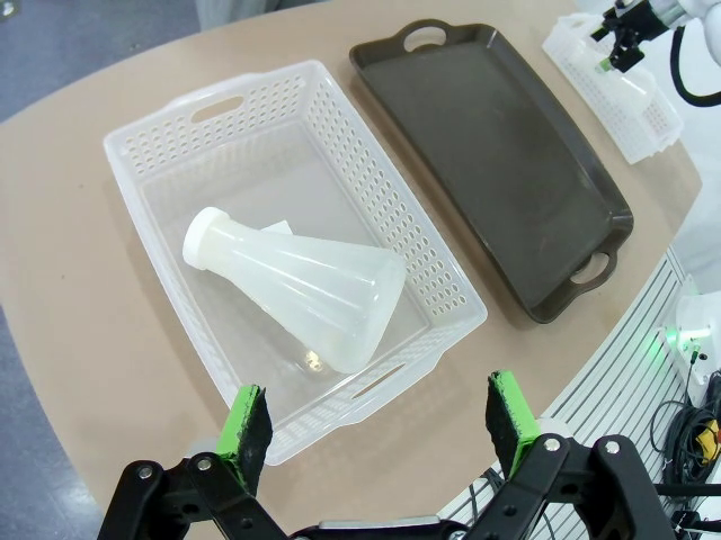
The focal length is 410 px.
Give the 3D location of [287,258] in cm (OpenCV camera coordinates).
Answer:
(-5.3, -1.2, 29.3)

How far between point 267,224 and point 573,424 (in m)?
0.562

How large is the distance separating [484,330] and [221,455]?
0.359 m

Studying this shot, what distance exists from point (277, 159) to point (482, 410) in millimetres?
329

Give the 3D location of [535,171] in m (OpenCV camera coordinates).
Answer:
(0.233, -0.137, 0.495)

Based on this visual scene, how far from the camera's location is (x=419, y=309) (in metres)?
0.393

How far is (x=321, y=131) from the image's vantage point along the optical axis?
0.397 m

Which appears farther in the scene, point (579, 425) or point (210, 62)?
point (579, 425)

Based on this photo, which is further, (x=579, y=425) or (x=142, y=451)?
(x=579, y=425)

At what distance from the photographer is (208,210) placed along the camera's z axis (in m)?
0.311

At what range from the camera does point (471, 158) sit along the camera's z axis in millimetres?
467

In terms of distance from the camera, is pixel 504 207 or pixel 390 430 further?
pixel 504 207

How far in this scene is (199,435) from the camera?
1.013ft

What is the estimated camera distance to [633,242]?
0.535 meters

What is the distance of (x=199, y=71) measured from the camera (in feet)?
1.305

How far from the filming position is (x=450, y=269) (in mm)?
339

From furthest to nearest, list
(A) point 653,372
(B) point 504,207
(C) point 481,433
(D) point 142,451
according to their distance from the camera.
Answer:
(A) point 653,372
(B) point 504,207
(C) point 481,433
(D) point 142,451

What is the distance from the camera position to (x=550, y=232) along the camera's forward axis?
47.3 cm

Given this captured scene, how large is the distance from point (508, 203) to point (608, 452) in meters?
0.422

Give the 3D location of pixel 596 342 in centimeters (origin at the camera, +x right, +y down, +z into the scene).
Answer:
(30.4, 8.7, 45.9)

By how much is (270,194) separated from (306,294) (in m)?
0.141

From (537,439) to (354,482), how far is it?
29.0 cm

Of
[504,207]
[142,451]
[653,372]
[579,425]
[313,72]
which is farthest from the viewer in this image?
[653,372]
